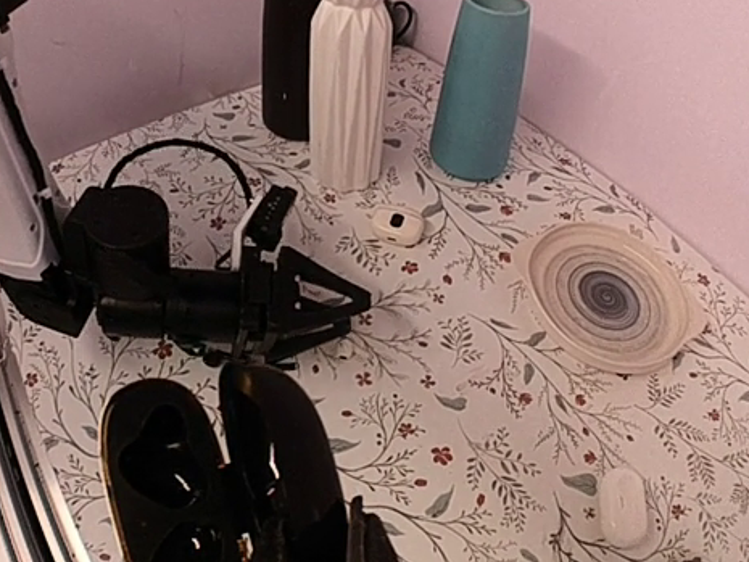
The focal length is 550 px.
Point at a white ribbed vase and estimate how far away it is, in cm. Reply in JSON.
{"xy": [351, 26], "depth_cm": 47.3}
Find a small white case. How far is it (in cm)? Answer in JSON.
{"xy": [398, 226], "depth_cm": 55.8}
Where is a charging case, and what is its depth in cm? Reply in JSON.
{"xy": [187, 504], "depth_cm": 9.3}
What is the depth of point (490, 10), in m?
0.482
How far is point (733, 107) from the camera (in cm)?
45.5
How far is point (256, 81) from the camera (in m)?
0.860
